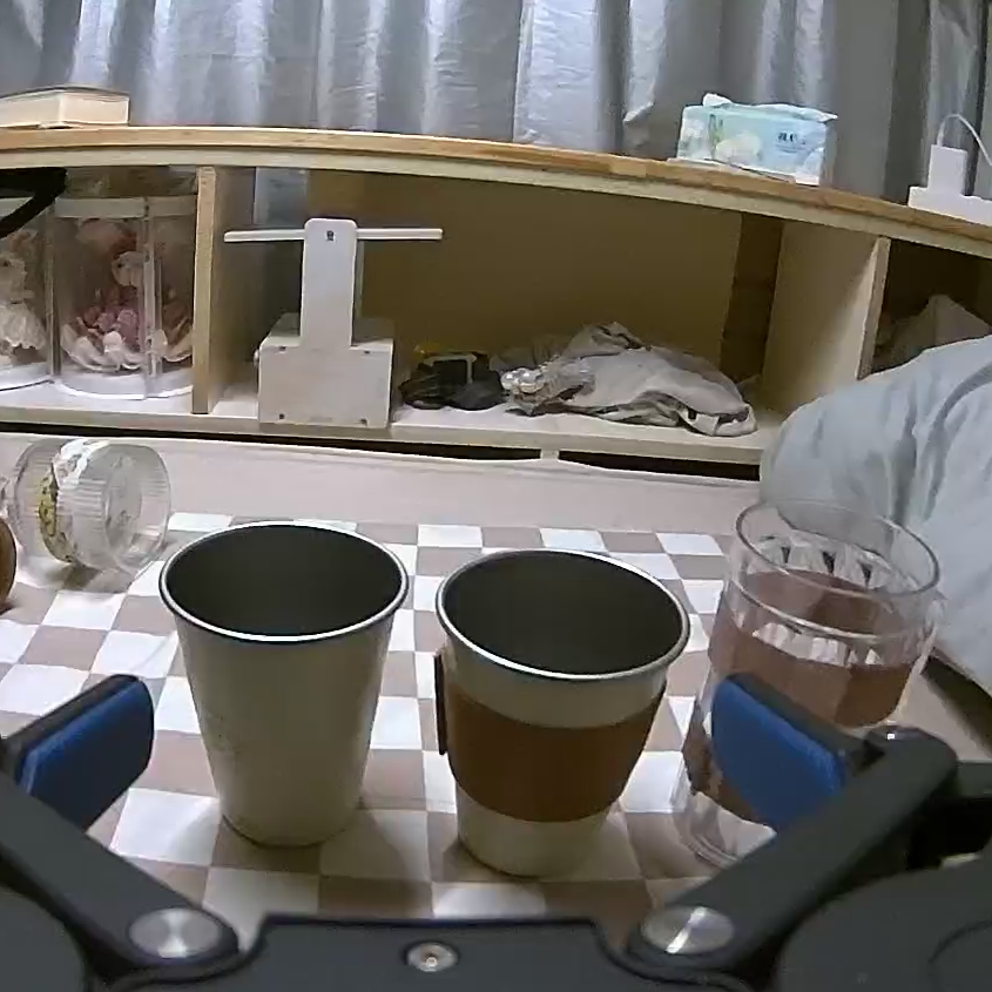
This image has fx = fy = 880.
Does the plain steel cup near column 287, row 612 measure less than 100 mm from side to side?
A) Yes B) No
A
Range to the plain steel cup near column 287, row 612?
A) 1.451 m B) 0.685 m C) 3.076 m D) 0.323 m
D
